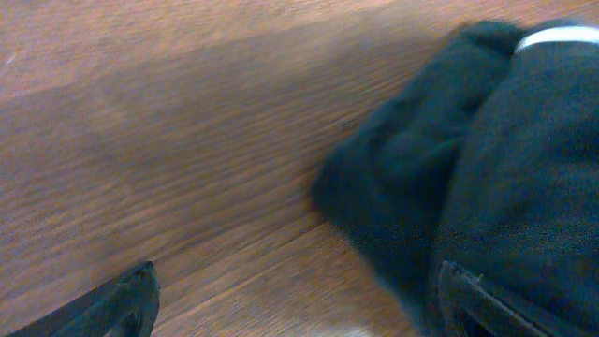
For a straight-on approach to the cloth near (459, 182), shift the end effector six centimetres to the right and two centimetres up.
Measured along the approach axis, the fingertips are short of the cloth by three centimetres.
